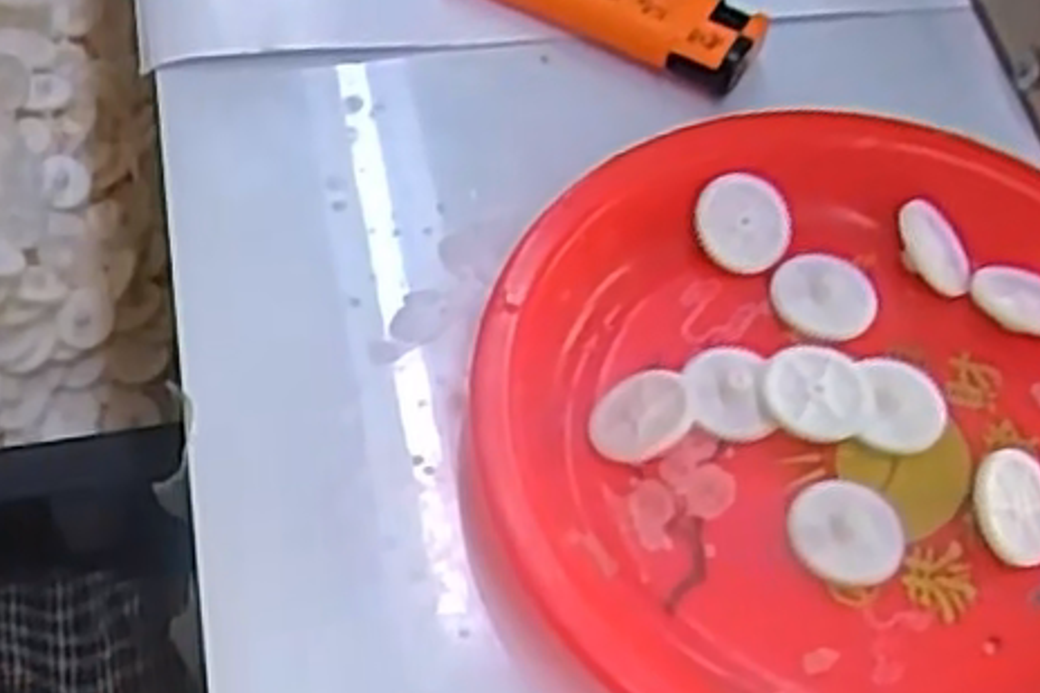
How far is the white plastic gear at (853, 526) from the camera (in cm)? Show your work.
Opposite edges: (787, 534), (905, 534)
Actual span ~ 2.3 cm
Apparent span = 905 - 787 = 118 px
Focal length ~ 1410 px
Depth = focal length * actual span / apparent span = 1410 * 2.3 / 118 = 27.5 cm
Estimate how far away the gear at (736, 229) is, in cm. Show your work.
Opposite edges: (742, 172), (743, 275)
Actual span ~ 2.3 cm
Apparent span = sqrt((743 - 742)**2 + (275 - 172)**2) = 103 px
Depth = focal length * actual span / apparent span = 1410 * 2.3 / 103 = 31.5 cm
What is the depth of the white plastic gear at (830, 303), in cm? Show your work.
Opposite edges: (769, 298), (878, 299)
Actual span ~ 2.4 cm
Apparent span = sqrt((878 - 769)**2 + (299 - 298)**2) = 109 px
Depth = focal length * actual span / apparent span = 1410 * 2.4 / 109 = 31.0 cm
